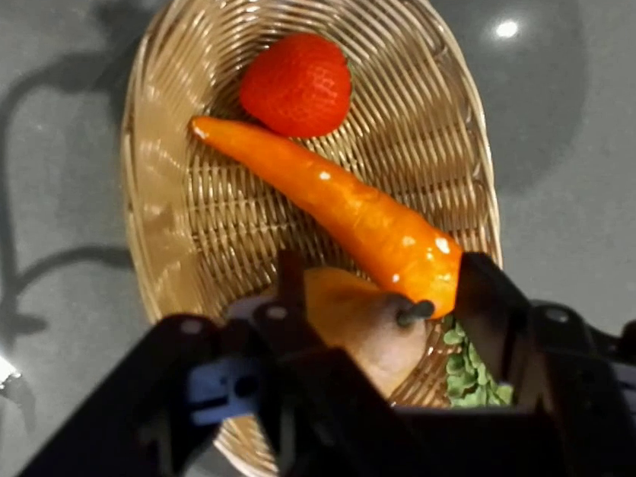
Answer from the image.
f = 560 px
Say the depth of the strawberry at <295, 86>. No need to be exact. 9 inches.
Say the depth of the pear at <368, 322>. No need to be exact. 7 inches.
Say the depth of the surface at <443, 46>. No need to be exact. 10 inches.
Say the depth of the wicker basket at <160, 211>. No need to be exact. 8 inches.
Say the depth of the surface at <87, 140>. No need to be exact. 9 inches.
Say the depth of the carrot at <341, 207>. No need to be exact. 9 inches.
